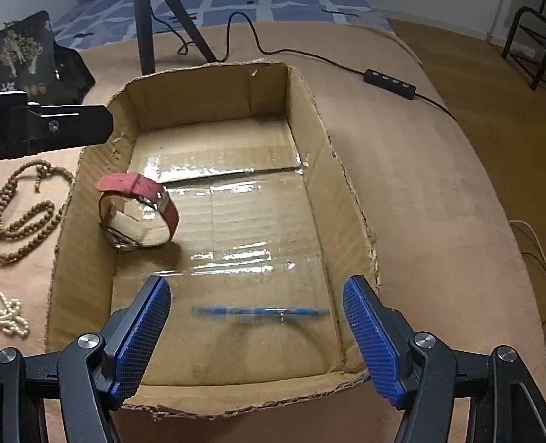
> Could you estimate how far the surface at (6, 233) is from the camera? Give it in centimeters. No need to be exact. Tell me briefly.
The depth of the surface at (6, 233) is 21 cm.
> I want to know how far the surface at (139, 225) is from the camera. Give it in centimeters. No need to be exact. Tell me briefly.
The surface at (139, 225) has a depth from the camera of 21 cm.
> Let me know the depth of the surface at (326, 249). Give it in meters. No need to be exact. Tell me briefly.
The z-distance from the camera to the surface at (326, 249) is 0.20 m.
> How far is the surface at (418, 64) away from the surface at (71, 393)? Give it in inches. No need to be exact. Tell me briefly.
Taking depth into account, the surface at (418, 64) and the surface at (71, 393) are 21 in apart.
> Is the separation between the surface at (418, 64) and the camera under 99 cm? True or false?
true
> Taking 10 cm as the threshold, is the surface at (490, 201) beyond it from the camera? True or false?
true
